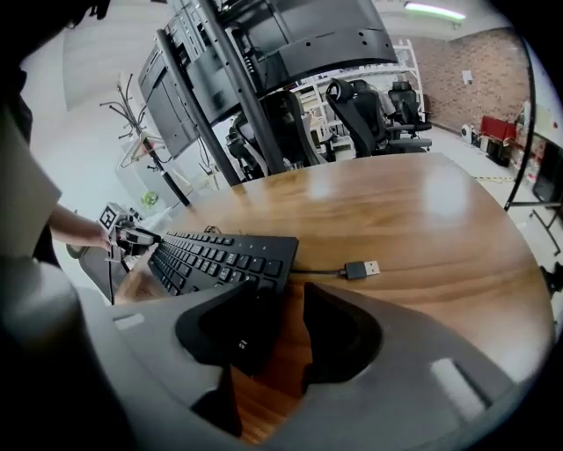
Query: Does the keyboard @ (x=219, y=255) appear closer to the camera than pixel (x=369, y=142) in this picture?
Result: Yes.
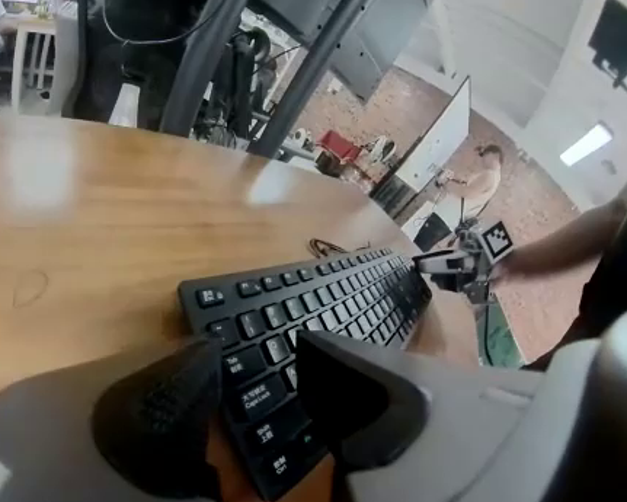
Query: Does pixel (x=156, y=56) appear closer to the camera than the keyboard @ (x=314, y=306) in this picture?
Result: No.
